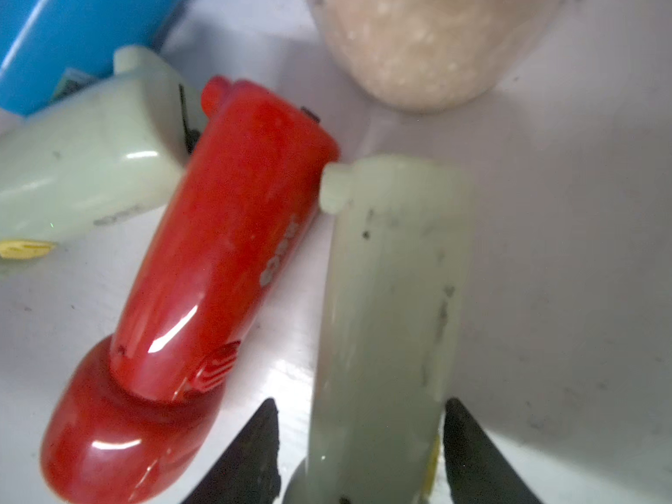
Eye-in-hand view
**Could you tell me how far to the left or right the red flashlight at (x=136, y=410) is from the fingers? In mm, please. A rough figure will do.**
Roughly 64 millimetres left for the red flashlight.

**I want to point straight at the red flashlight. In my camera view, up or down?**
Up, as the camera sees it.

